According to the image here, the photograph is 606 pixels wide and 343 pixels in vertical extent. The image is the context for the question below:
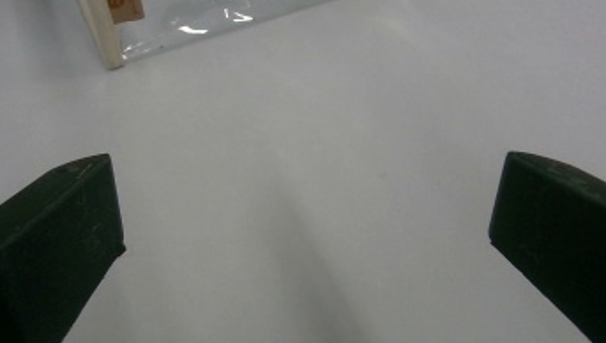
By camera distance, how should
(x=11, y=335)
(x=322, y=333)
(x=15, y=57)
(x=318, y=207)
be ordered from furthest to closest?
(x=15, y=57)
(x=318, y=207)
(x=322, y=333)
(x=11, y=335)

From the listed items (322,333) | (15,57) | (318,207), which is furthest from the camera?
(15,57)

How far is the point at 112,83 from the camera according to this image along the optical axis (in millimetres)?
220

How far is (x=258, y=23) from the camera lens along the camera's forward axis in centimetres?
25.5

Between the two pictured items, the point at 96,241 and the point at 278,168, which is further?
the point at 278,168

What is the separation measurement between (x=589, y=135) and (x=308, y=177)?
0.540 feet

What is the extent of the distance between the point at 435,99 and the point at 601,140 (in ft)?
0.308

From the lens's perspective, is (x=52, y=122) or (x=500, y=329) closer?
(x=500, y=329)

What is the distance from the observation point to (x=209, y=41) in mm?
243

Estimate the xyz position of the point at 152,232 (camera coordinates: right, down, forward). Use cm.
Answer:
(-7.2, 2.9, 17.8)

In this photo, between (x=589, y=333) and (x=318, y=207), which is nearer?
(x=589, y=333)

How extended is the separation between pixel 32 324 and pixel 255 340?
11.4 centimetres

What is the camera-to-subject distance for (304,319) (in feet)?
0.543

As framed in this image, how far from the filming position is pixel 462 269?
0.600ft

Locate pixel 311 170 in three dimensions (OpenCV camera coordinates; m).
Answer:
(0.004, 0.000, 0.202)

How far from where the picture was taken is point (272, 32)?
0.824 feet

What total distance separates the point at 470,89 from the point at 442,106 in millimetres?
25

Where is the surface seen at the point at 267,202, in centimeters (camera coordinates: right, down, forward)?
(-1.8, 1.5, 19.1)

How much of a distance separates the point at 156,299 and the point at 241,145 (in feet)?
0.286

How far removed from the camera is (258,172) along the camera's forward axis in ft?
0.651

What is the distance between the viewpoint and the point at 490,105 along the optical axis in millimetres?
234

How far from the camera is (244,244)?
17.9 cm

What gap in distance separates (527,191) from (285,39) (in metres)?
0.198
